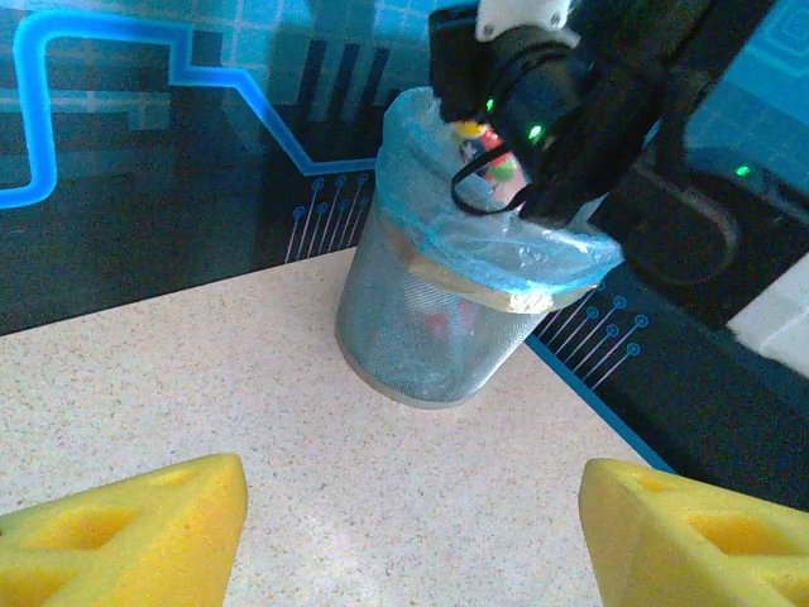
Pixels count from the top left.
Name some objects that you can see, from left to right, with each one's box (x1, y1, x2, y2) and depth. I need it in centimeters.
1. mesh trash can: [336, 89, 622, 408], 46.8 cm
2. blue plastic bag: [375, 89, 623, 298], 40.4 cm

